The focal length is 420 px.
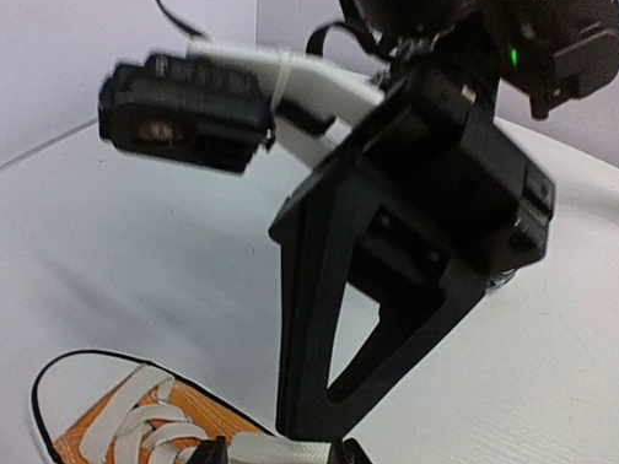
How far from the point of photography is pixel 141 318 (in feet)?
0.857

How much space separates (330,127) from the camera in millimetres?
154

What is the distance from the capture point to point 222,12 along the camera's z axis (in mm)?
675

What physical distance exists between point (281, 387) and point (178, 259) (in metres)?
0.215

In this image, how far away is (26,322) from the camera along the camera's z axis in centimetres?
24.4

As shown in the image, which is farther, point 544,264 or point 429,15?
point 544,264

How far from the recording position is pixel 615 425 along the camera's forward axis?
0.704 feet

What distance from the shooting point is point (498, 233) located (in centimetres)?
11.8

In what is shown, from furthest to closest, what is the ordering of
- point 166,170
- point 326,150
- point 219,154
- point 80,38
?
1. point 80,38
2. point 166,170
3. point 326,150
4. point 219,154

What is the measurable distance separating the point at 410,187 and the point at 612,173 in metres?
0.588

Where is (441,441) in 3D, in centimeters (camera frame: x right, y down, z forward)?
(7.7, 11.8, 21.1)

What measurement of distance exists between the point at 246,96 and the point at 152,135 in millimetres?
33

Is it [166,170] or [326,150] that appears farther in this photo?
[166,170]

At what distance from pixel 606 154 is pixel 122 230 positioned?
28.00 inches

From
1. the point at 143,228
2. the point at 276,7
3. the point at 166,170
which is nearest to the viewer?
the point at 143,228

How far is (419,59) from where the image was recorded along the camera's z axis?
0.540 feet

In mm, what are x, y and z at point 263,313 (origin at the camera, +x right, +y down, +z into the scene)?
(-31, 55, 277)

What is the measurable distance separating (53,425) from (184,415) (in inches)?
2.55

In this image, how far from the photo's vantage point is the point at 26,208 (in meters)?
0.344

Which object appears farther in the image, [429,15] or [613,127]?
[613,127]

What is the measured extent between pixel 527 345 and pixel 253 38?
77.9 centimetres

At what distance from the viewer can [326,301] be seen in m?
0.116

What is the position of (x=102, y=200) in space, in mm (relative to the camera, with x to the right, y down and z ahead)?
(-194, -30, 361)
